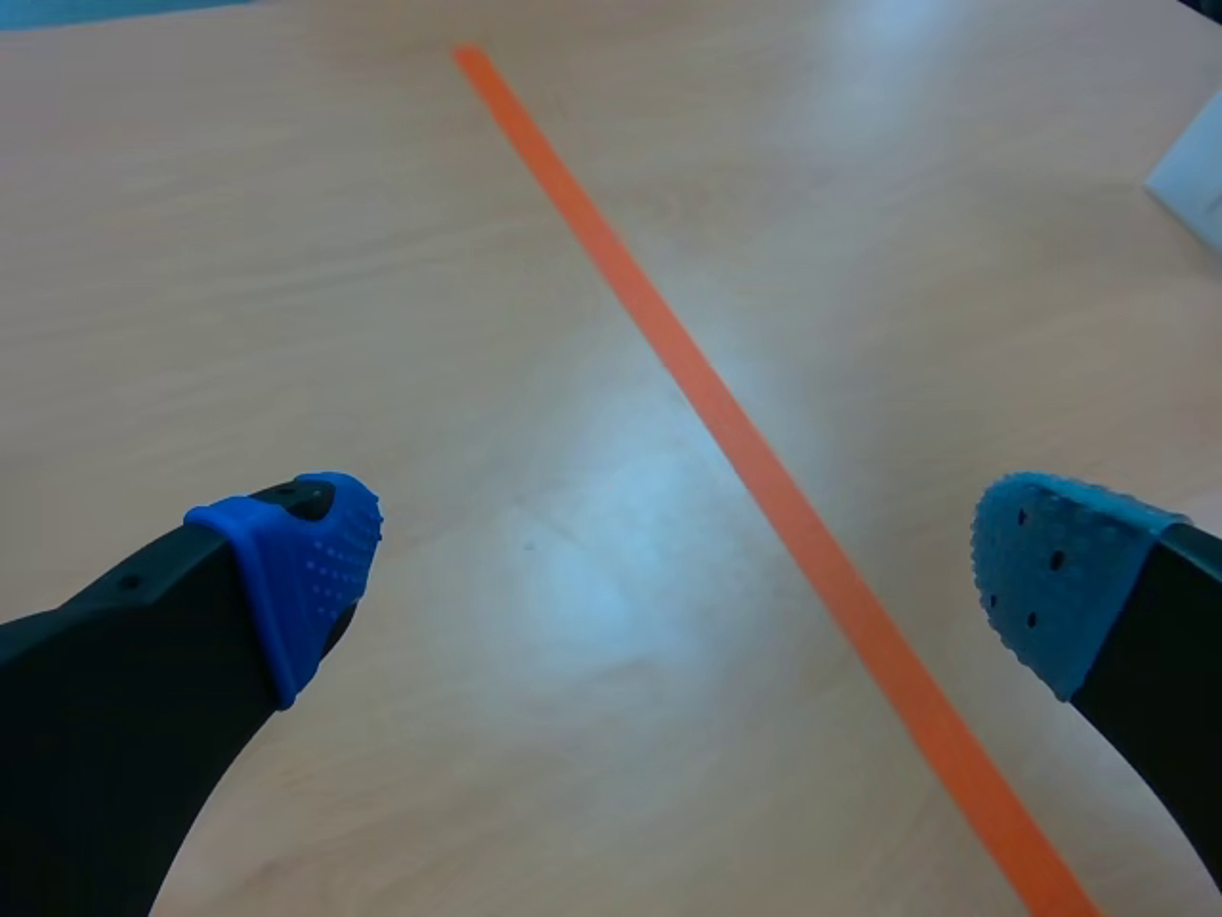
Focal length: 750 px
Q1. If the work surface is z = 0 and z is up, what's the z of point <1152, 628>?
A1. 7.1 inches.

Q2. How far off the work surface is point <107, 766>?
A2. 7.0 inches.

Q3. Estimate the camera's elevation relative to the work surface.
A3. 9.9 inches.

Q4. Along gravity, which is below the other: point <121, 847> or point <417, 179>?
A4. Point <417, 179>.

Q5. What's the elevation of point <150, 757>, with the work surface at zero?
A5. 6.8 inches.

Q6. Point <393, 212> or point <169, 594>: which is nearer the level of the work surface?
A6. Point <393, 212>.

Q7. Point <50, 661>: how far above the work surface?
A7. 7.4 inches.

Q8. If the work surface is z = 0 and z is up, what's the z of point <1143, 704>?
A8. 6.8 inches.

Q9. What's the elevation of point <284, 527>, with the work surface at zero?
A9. 6.7 inches.

